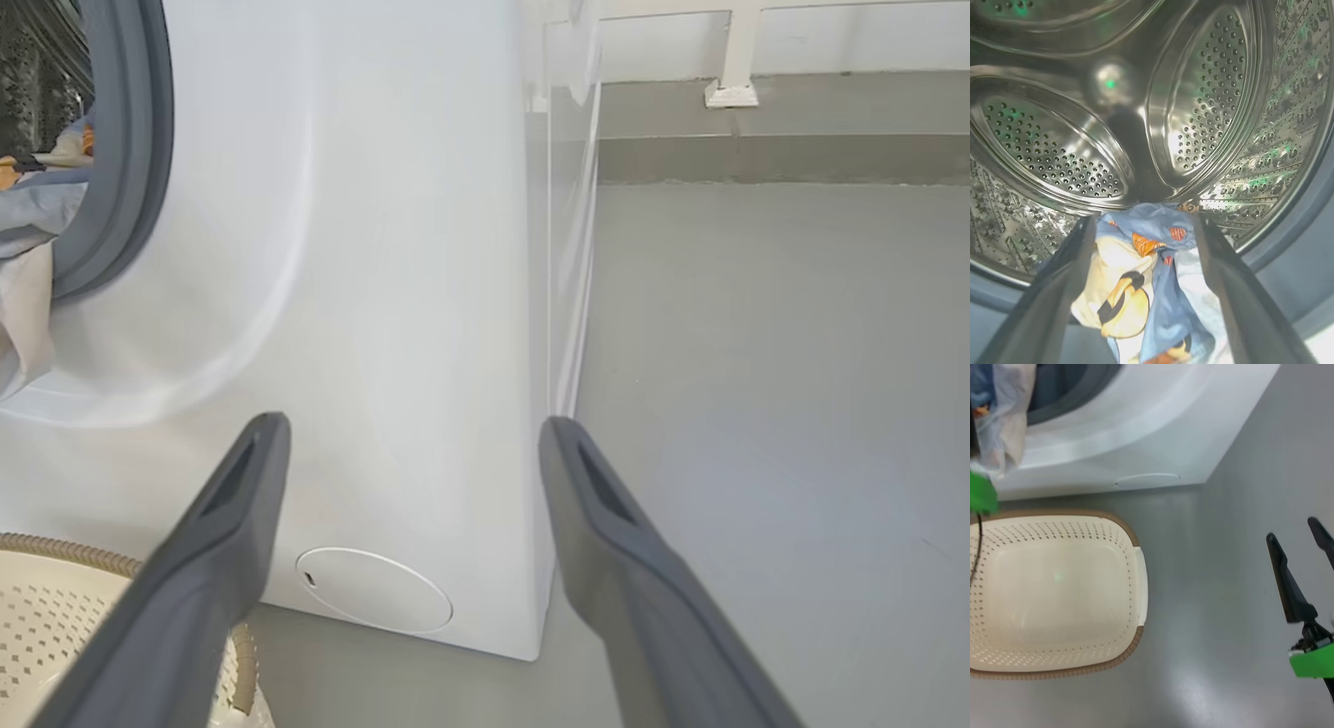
How much farther from the camera is the washer seen at x=371, y=253 than pixel x=285, y=48?
Options: 6.2 cm | 3.2 cm
3.2 cm

pixel x=445, y=103 vs pixel x=758, y=89, which is further away
Options: pixel x=758, y=89 | pixel x=445, y=103
pixel x=758, y=89

Which is nearer to us in this shot, pixel x=490, y=493 or pixel x=960, y=672?
Options: pixel x=490, y=493 | pixel x=960, y=672
pixel x=490, y=493

Give the depth of pixel x=510, y=257 relative to the camera.
Options: 21.8 cm | 9.9 cm
21.8 cm

dist pixel x=445, y=103 to the washer seen at x=371, y=253?
Options: 13.3 cm | 58.2 cm | 27.9 cm | 6.4 cm
6.4 cm

